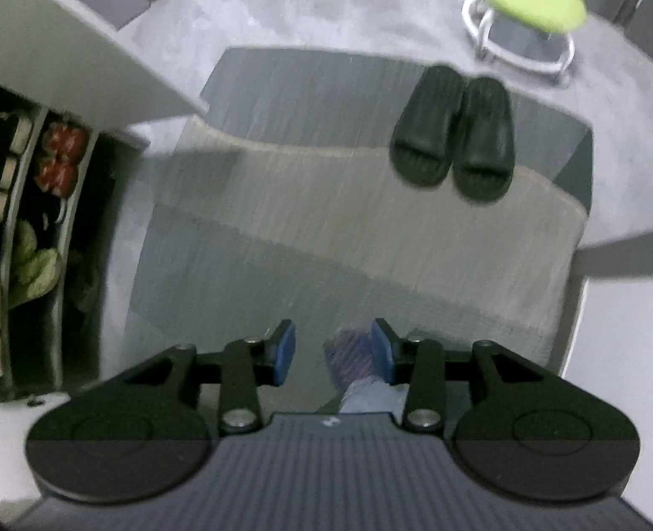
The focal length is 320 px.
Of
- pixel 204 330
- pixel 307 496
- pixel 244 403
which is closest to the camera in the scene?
pixel 307 496

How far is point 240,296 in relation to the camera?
65.9 centimetres

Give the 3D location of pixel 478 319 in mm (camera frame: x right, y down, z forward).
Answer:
(281, 100, 533)

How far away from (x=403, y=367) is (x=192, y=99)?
670 mm

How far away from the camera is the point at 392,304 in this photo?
0.58m

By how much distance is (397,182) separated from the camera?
0.60 metres

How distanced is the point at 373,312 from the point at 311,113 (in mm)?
458

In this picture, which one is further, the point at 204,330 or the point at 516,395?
the point at 204,330

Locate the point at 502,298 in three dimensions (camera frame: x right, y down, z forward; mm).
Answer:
(326, 62, 522)

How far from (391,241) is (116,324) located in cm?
80.6

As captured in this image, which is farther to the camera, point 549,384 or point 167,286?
point 167,286

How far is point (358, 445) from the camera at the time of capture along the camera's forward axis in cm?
5.3

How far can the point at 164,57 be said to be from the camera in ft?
2.88

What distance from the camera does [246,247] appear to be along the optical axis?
66.7cm

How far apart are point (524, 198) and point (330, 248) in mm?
403

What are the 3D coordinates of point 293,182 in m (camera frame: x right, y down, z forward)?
(-0.071, -0.176, 0.655)

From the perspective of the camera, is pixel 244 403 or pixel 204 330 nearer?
pixel 244 403

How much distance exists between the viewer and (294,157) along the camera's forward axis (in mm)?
660

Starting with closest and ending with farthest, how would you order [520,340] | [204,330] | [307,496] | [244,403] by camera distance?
[307,496]
[244,403]
[520,340]
[204,330]

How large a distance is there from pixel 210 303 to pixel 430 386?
2.216ft

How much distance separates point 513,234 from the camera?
527mm

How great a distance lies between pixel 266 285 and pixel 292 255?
8.5 centimetres

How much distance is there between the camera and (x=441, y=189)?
573mm
